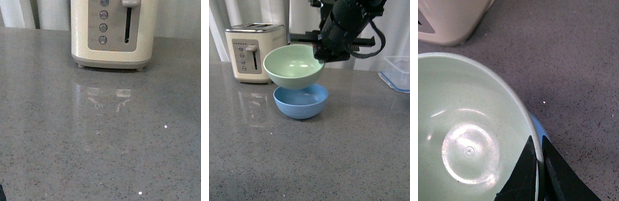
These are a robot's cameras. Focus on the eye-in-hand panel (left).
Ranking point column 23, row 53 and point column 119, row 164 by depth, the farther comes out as point column 23, row 53.
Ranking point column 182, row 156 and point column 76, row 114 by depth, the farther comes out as point column 76, row 114.
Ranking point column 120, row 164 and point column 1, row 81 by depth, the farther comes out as point column 1, row 81.
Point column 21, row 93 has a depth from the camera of 19.8 inches.
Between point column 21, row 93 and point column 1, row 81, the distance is 2.5 inches.
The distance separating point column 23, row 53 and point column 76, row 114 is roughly 11.2 inches.
